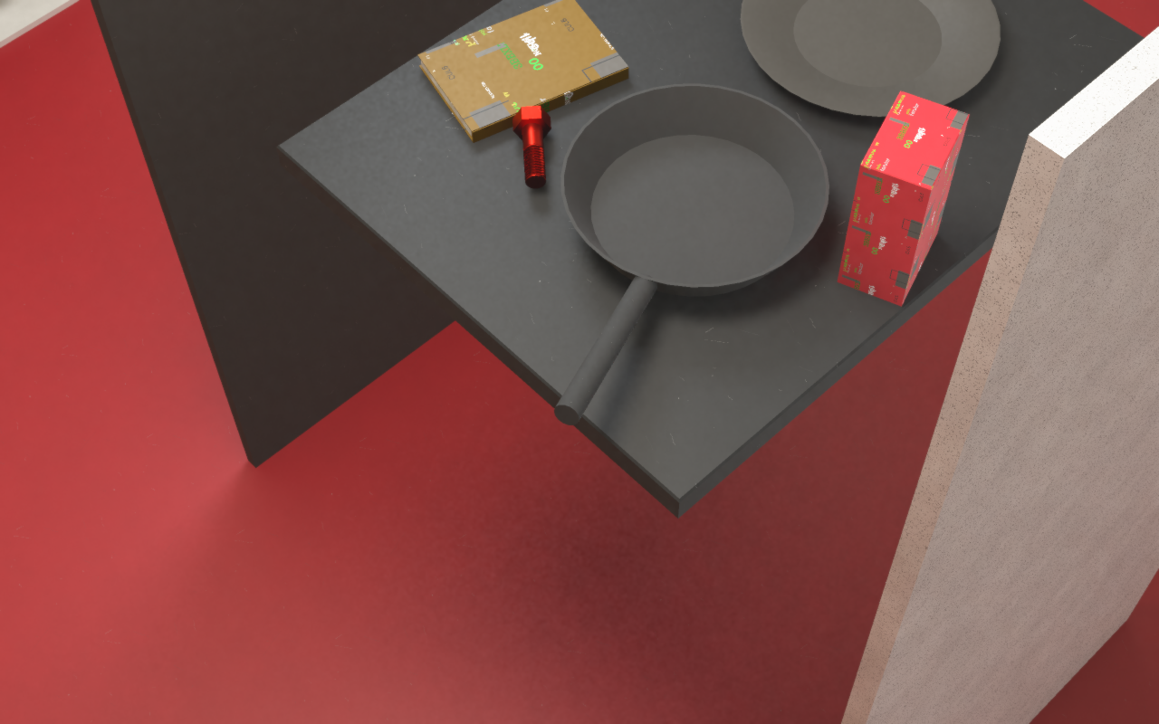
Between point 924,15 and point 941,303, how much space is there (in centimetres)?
101.2

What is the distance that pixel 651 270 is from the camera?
1.446 m

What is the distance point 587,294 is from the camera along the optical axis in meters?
1.436

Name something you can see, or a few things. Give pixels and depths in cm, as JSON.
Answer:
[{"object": "book", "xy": [522, 67], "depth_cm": 157.4}, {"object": "box", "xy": [901, 196], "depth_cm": 131.8}]

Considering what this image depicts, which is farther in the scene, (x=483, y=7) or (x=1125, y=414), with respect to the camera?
(x=483, y=7)

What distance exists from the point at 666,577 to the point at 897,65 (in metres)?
0.954

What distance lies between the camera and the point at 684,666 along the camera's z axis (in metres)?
2.230

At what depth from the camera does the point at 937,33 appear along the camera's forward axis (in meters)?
1.611

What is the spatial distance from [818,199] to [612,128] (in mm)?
205

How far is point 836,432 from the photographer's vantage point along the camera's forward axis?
8.017 feet

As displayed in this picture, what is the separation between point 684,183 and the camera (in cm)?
150.3

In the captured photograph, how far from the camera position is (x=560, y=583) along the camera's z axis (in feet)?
7.559

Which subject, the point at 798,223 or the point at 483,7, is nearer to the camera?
the point at 798,223

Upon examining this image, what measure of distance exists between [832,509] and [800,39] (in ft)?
3.087

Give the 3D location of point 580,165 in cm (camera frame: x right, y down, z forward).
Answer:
(0.1, -18.0, 148.4)

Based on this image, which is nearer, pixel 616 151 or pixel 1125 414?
pixel 1125 414

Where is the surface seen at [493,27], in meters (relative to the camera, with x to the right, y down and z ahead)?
(-0.085, -0.331, 1.606)

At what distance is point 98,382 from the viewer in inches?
98.75
